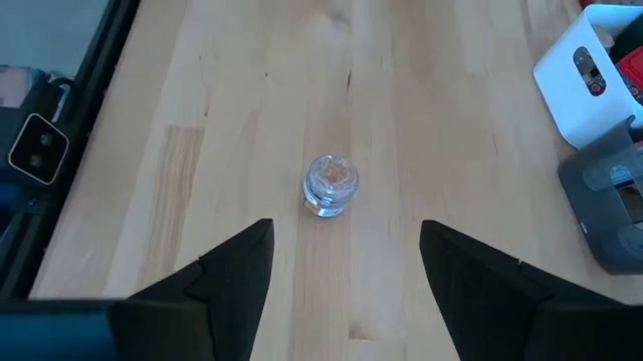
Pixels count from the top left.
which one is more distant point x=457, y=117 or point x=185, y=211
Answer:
Probably point x=457, y=117.
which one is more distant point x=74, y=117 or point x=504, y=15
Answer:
Probably point x=504, y=15.
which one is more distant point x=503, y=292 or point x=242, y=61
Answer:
Probably point x=242, y=61.
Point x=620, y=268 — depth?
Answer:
Close to 29.9 centimetres.
